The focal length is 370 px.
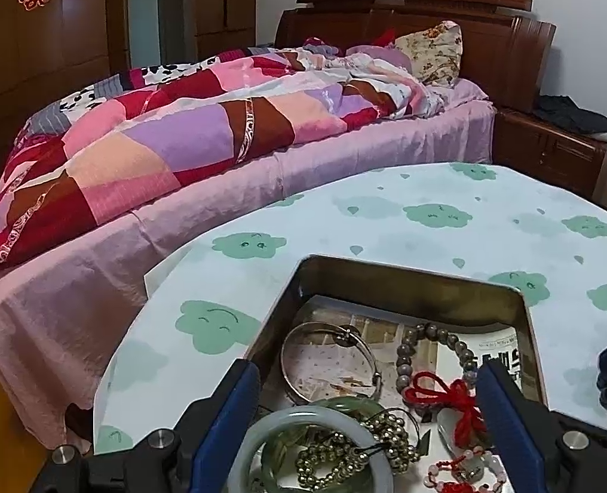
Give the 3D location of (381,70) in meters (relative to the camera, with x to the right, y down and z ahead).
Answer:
(0.287, -0.713, 1.333)

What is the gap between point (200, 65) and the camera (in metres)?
1.918

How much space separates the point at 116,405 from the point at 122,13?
3.020 meters

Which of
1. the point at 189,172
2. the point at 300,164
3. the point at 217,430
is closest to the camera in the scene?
the point at 217,430

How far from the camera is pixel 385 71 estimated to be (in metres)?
1.325

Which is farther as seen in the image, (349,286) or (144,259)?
(144,259)

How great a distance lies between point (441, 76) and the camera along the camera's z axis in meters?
1.458

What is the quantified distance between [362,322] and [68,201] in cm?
68.5

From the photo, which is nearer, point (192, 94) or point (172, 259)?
point (172, 259)

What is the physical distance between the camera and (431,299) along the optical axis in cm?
23.2

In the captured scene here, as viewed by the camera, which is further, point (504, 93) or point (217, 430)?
point (504, 93)

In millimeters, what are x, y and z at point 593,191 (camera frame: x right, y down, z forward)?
(1160, -250, 1142)

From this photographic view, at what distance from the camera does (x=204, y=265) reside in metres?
0.302

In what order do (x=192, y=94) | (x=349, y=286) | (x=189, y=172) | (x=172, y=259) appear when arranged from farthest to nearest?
(x=192, y=94), (x=189, y=172), (x=172, y=259), (x=349, y=286)

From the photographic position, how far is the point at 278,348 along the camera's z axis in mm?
220

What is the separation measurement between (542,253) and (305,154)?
742 millimetres

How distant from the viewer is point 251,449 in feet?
0.471

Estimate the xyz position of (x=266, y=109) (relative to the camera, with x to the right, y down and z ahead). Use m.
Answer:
(-0.110, -0.373, 0.958)

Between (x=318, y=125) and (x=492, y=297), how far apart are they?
0.891 m

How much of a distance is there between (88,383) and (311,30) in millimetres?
2495

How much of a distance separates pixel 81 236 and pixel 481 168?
72.7 centimetres

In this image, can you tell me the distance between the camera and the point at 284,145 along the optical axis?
0.955 m

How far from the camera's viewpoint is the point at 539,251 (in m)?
0.300
